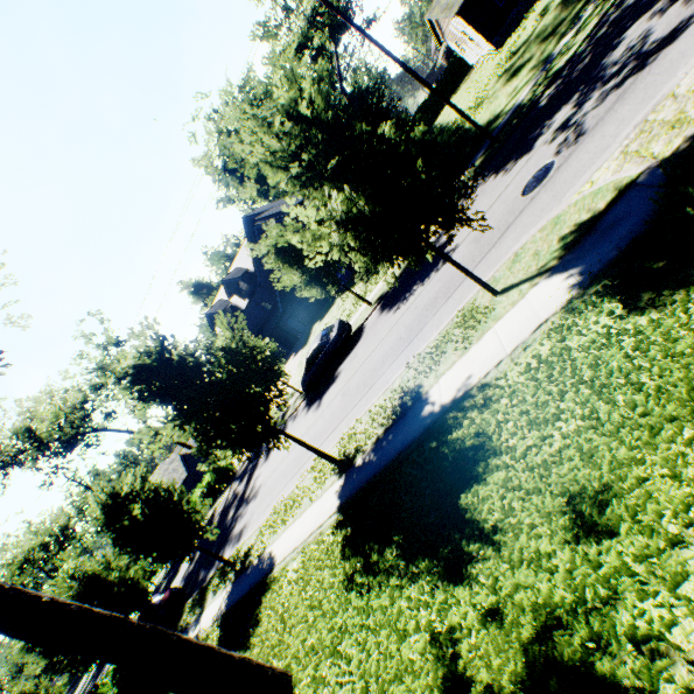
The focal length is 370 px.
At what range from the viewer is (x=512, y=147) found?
1389cm

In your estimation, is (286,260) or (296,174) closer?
(296,174)

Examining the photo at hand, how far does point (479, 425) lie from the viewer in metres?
6.25

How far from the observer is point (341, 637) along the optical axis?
605 centimetres

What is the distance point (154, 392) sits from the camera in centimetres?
1003

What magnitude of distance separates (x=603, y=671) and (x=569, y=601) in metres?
0.53

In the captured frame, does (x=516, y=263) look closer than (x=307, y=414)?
Yes

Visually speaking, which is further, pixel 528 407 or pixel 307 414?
pixel 307 414

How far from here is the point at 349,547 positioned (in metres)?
7.81

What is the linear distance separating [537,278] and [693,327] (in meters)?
3.60

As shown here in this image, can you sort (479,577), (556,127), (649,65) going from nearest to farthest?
1. (479,577)
2. (649,65)
3. (556,127)

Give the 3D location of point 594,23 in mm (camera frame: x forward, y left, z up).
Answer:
(12957, -8879, 11614)

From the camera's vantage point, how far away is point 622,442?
12.1ft

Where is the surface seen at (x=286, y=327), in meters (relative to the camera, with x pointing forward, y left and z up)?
(45.56, 7.36, 2.49)

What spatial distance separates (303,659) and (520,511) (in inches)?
200

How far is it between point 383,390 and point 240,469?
2482 cm

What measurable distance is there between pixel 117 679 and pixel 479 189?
25.2 metres

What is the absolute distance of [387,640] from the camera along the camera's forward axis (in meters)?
5.03

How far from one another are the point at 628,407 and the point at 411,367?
6.81m

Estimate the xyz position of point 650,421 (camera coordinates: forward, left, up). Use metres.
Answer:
(3.54, -2.91, -0.71)

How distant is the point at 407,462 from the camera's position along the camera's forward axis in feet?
25.6

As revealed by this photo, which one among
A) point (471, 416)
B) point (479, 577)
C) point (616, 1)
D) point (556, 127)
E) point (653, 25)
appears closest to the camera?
point (479, 577)

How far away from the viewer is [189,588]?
22818 mm
